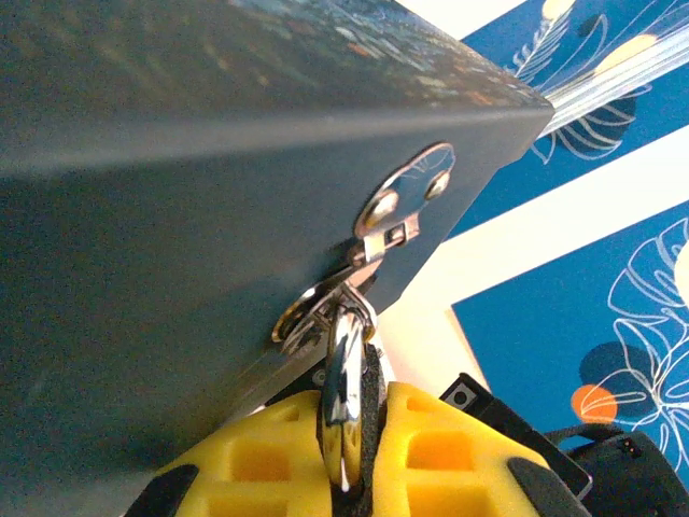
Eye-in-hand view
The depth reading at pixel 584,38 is 61.4 centimeters.
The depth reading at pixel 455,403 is 19.2 centimeters.
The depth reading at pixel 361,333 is 7.4 centimeters.
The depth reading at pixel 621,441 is 21.8 centimeters.
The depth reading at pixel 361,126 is 5.3 centimeters.
